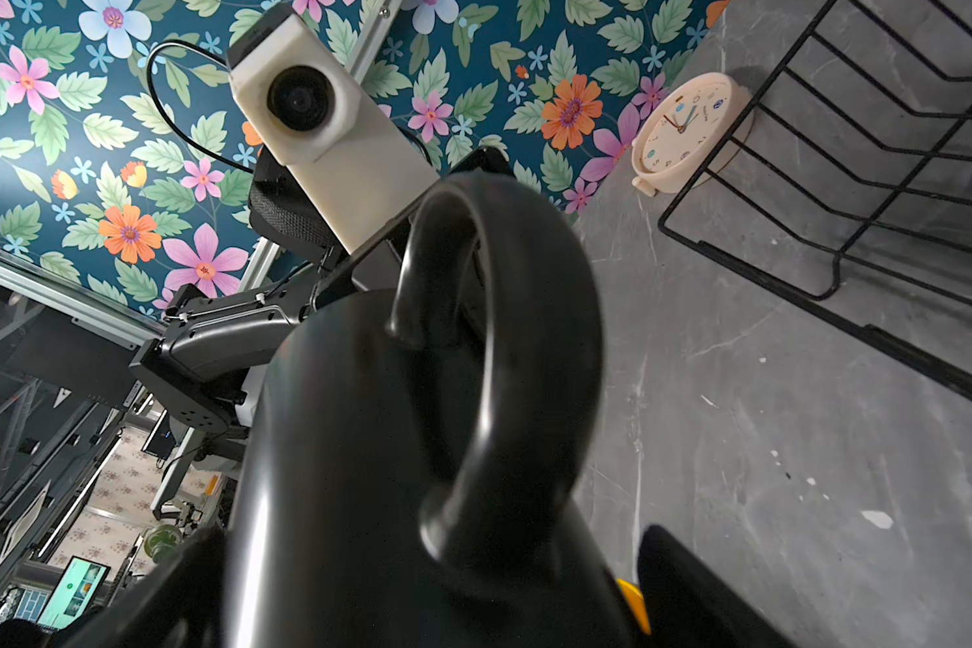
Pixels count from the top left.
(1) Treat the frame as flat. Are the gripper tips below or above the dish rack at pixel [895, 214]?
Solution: Below
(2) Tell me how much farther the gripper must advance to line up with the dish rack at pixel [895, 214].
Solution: Approx. 24.1cm
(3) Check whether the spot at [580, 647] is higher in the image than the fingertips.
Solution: No
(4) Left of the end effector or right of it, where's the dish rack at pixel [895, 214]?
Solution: Right
